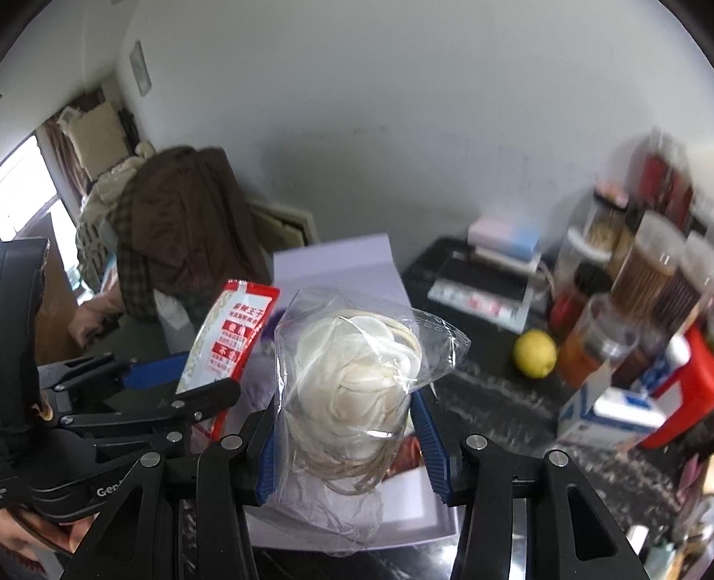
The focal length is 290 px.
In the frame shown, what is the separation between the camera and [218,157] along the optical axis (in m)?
0.70

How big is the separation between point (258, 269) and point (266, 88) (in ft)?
1.71

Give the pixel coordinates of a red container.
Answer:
(696,388)

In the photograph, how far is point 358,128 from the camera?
0.53 m

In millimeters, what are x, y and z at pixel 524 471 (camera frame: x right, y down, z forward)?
(47, 49, 58)

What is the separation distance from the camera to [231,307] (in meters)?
0.19

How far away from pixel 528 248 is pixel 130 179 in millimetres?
944

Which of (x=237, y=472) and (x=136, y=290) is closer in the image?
(x=237, y=472)

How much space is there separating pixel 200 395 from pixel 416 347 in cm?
11.5

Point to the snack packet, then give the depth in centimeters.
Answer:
(229,337), 17.6 centimeters

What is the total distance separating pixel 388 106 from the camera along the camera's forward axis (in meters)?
0.45

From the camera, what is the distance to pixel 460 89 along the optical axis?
34.5cm

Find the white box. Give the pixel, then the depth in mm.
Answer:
(407, 509), 219 mm

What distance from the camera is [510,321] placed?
1.208ft

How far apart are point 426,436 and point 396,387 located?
2.0cm

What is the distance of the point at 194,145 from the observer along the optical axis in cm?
108.5

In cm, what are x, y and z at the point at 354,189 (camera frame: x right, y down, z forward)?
(-0.6, -23.7, 64.8)

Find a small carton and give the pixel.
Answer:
(607, 412)

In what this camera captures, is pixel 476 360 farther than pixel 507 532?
Yes

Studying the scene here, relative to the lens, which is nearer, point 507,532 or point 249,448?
point 507,532

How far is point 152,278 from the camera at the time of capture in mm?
640
